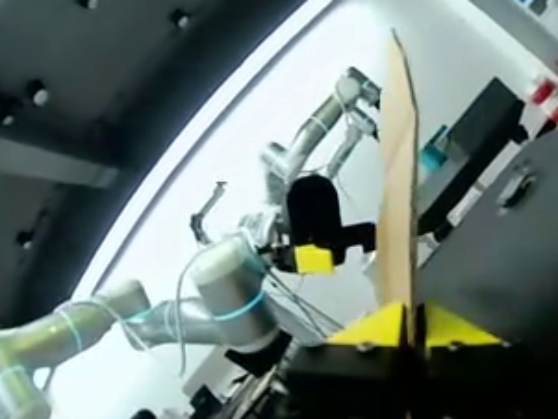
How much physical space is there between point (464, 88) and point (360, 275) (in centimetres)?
190.3

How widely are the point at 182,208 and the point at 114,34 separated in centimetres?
166.4

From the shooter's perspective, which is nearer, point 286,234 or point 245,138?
point 286,234

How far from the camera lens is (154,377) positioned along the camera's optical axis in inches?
147.30

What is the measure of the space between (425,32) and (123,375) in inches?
186.08

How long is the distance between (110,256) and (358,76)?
3.277 meters

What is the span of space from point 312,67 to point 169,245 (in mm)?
2141

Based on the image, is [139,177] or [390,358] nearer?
[390,358]

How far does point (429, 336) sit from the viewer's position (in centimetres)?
8.6

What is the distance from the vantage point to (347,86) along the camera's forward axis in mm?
1453

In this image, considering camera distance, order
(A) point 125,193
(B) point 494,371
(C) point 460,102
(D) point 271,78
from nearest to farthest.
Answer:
(B) point 494,371 < (C) point 460,102 < (D) point 271,78 < (A) point 125,193

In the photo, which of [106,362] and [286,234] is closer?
[286,234]

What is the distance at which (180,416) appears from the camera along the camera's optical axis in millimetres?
3678

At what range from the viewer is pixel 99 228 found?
12.688 ft

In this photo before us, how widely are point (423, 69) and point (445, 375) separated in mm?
3531

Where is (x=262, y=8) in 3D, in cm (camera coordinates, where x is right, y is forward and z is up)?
(-26.4, 339.7, 188.3)

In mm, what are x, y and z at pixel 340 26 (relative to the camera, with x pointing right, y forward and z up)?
(501, 3309, 1690)

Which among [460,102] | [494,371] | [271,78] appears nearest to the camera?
[494,371]

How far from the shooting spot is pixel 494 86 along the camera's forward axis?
1.292 metres

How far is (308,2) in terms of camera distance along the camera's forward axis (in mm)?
2978

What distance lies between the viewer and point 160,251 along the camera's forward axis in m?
3.708

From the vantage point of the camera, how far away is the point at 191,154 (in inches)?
142.01

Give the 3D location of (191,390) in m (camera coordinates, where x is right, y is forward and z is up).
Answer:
(-0.984, 3.546, -1.775)
